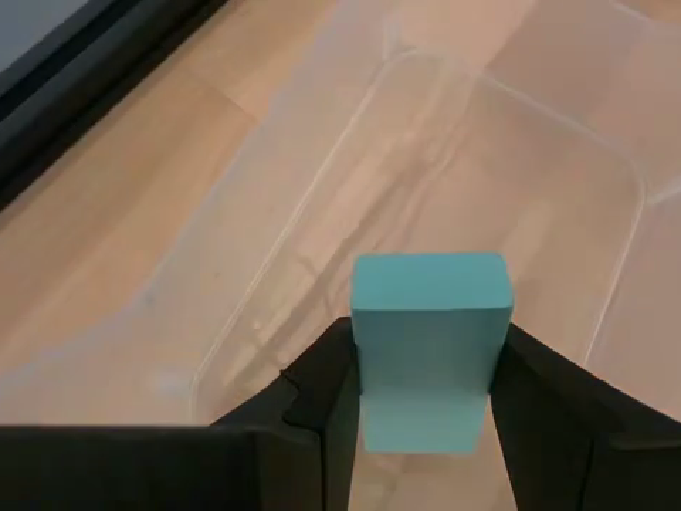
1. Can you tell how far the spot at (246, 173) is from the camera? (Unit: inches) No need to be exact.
roughly 7 in
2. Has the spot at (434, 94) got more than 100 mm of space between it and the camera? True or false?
true
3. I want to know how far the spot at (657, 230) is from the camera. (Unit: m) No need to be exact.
roughly 0.18 m
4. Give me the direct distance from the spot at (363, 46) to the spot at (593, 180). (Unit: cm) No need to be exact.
roughly 11 cm
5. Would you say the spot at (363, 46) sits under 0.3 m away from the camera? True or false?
true
